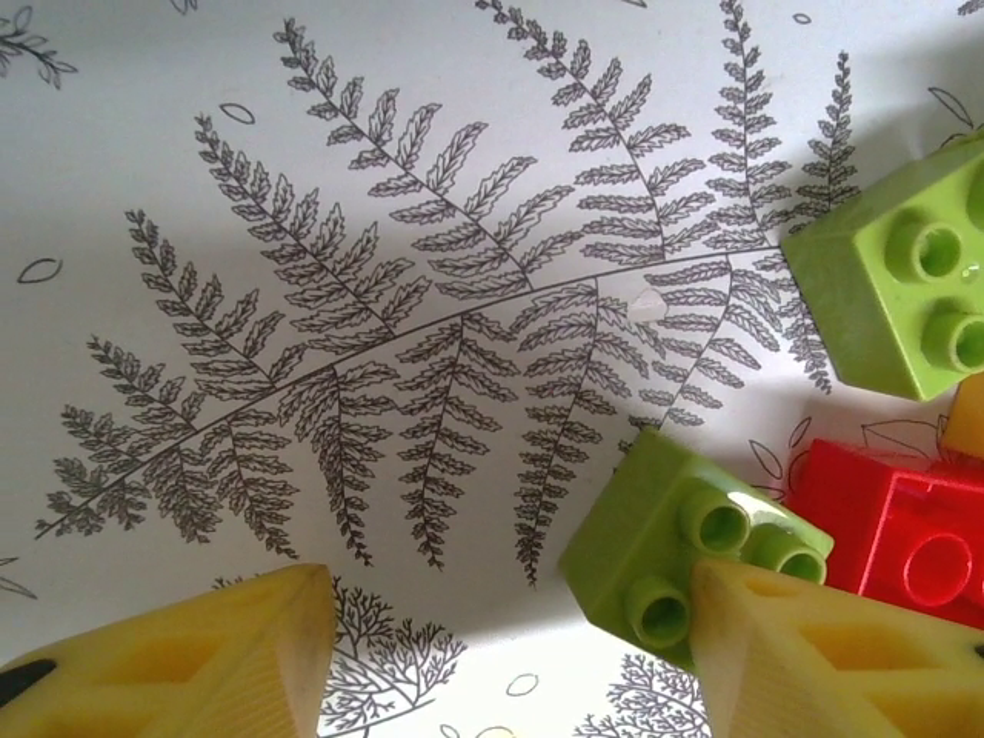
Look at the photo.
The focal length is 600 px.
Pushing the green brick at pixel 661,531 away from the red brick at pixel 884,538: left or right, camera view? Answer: left
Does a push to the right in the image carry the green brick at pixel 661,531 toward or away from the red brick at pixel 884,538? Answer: toward
